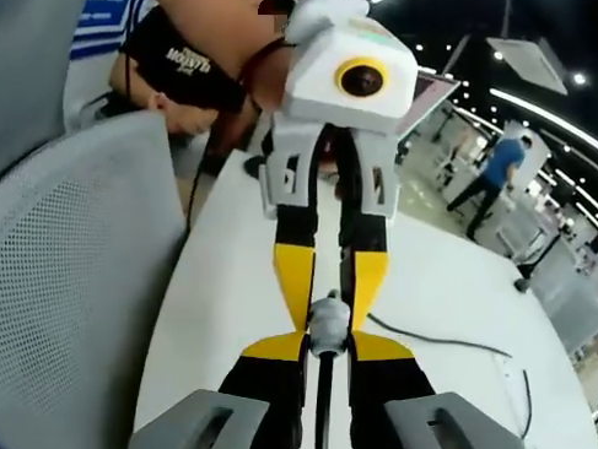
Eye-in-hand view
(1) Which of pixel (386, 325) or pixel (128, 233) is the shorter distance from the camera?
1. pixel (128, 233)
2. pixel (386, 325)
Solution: 1. pixel (128, 233)
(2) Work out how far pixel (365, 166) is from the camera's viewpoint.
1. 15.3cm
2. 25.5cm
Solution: 1. 15.3cm
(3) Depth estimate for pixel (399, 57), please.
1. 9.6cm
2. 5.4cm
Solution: 1. 9.6cm
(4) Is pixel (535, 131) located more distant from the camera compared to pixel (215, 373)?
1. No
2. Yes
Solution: 2. Yes
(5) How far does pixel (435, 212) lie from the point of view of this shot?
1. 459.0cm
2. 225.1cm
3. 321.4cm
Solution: 3. 321.4cm
